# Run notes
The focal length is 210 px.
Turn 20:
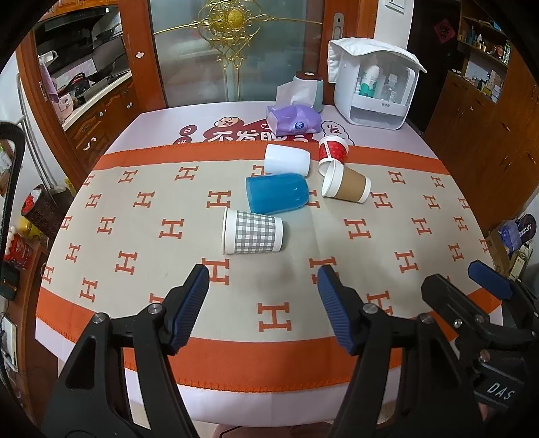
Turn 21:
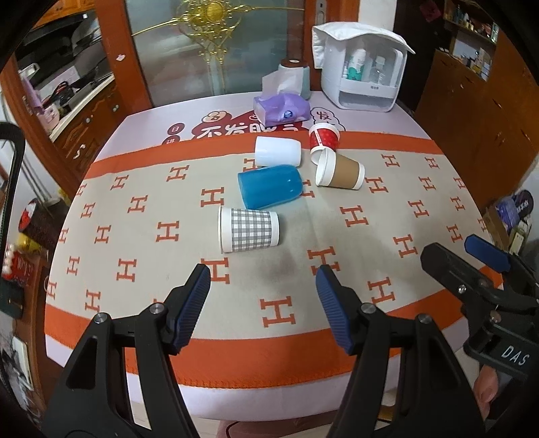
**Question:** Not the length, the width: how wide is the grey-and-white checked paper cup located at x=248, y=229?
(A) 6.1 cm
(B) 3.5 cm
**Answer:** (A)

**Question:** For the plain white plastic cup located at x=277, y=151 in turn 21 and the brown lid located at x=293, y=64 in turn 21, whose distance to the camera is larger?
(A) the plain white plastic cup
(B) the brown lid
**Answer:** (B)

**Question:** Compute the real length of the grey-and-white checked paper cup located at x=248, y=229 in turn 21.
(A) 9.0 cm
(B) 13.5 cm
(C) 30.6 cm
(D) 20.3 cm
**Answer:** (A)

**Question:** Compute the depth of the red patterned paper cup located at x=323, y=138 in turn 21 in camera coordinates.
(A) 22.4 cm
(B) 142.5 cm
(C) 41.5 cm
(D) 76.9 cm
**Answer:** (C)

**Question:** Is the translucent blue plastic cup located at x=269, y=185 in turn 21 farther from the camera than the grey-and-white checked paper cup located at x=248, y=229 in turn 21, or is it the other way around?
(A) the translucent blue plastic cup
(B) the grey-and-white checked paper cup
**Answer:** (A)

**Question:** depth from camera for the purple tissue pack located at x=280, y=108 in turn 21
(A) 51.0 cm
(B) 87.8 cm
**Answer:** (A)

